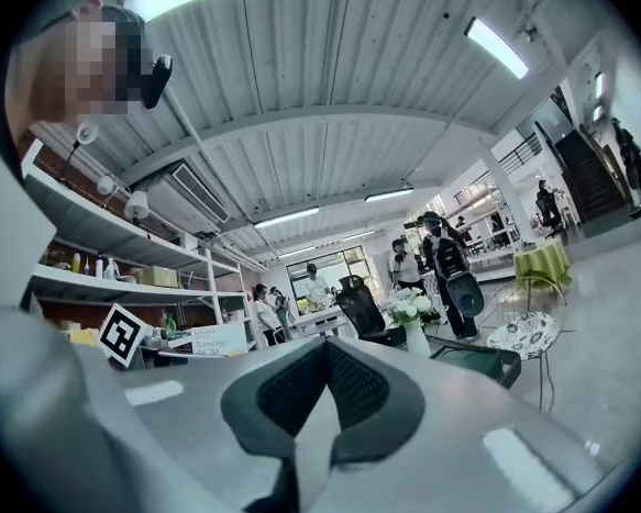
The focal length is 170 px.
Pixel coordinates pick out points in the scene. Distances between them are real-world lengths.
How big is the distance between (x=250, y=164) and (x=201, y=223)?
1186 millimetres

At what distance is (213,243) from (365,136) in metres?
3.127

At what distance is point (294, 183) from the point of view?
8.504 ft

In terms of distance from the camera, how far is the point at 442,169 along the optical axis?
3.076 m

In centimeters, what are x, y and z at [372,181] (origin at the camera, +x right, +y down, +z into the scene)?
(105.3, -153.8, 312.5)

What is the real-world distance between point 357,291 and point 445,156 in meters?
3.408

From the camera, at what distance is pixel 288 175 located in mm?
2355

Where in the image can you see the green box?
(476, 361)

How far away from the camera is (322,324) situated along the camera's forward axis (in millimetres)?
2547

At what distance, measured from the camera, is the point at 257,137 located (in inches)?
62.35

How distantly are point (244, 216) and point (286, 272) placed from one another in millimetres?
2481

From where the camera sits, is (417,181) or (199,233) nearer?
(199,233)

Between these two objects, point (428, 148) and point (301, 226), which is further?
point (301, 226)

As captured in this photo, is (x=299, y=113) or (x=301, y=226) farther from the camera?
(x=301, y=226)

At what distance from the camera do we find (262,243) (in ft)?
15.025

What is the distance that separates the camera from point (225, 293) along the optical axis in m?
2.096

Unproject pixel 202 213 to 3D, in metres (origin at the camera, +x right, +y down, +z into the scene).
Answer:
(-1.726, -0.621, 2.112)

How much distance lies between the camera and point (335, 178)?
9.024ft
